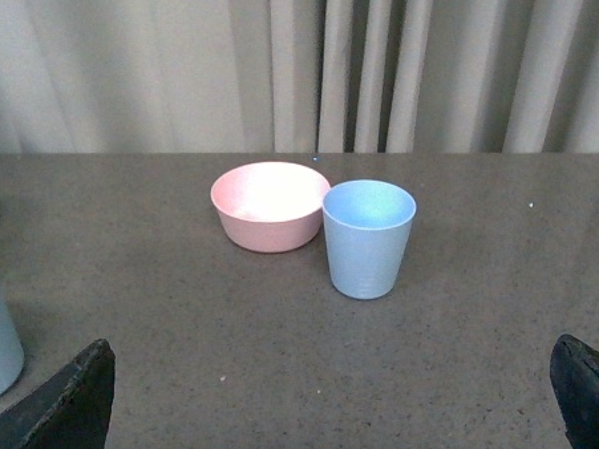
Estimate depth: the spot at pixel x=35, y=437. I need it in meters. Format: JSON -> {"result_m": 0.071}
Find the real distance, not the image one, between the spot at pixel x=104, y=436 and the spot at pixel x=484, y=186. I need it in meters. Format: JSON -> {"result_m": 0.610}
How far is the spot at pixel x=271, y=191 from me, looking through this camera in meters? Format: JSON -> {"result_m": 0.590}
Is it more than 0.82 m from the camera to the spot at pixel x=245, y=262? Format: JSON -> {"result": false}
